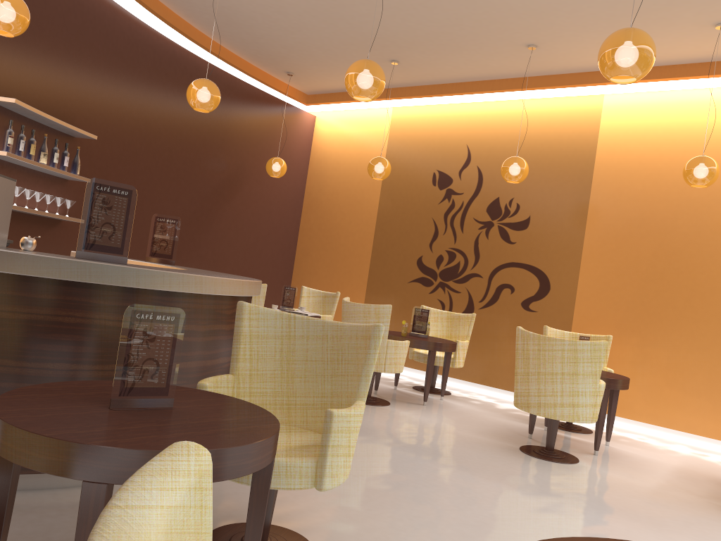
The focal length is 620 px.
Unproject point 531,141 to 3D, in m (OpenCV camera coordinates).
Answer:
(2.21, -1.66, 8.06)

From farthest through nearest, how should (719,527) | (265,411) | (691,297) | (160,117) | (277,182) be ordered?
1. (277,182)
2. (160,117)
3. (691,297)
4. (719,527)
5. (265,411)

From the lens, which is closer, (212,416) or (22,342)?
(212,416)

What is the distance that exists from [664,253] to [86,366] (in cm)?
623

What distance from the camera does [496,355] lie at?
805 cm

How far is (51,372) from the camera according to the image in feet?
9.54

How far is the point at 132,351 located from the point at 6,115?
14.8 ft

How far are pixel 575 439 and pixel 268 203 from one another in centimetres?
572

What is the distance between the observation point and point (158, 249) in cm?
529

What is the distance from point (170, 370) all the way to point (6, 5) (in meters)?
3.34

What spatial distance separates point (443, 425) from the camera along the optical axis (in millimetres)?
5743

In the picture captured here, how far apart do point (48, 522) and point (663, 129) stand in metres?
7.10

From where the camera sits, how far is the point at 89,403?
1.99m

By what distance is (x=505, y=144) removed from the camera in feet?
27.2

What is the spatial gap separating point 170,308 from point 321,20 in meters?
5.67

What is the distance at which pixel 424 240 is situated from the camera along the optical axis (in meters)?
8.86

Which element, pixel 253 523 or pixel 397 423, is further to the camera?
pixel 397 423

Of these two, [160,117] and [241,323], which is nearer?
[241,323]

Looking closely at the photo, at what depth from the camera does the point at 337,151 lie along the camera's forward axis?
32.7 feet

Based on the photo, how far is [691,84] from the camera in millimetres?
6902

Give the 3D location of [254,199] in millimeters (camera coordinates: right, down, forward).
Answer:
(-1594, -1064, 9392)

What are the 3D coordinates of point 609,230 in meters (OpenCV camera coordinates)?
(2.94, -0.47, 7.38)

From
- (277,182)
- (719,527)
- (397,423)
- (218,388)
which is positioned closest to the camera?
(218,388)
